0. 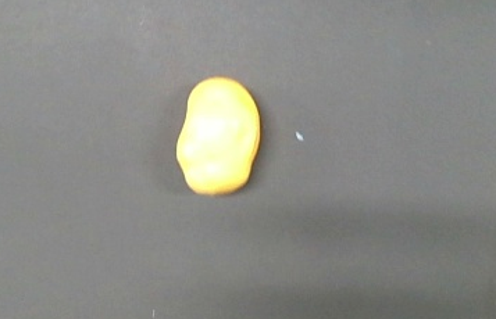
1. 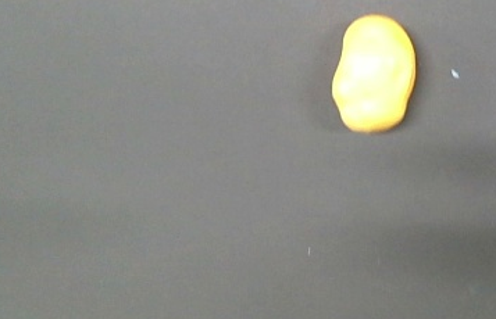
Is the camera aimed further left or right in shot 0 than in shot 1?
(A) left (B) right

B

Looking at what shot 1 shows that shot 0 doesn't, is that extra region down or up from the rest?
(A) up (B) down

B

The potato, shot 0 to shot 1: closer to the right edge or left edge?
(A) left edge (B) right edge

B

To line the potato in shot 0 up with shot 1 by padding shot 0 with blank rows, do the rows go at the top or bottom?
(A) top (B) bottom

B

